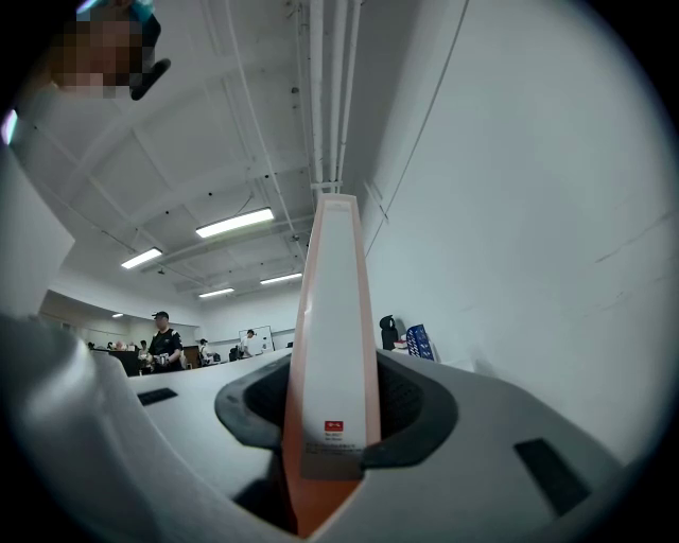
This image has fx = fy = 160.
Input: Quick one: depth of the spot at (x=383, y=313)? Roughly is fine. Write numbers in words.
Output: Two hundred forty-five centimetres.
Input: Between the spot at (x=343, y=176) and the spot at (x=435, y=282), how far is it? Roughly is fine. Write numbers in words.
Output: Two hundred twenty-seven centimetres.
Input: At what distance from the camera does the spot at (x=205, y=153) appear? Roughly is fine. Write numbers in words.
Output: One hundred seventy centimetres.
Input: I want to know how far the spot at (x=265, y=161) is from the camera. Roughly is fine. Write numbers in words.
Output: Two hundred eighteen centimetres.
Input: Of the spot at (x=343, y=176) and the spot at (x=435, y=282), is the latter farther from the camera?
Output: No.
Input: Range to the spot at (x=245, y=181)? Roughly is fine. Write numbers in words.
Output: Two hundred forty-one centimetres.
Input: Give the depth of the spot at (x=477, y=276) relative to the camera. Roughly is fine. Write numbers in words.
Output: Seventy-three centimetres.
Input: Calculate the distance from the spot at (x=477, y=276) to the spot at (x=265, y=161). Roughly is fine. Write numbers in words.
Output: Three hundred one centimetres.
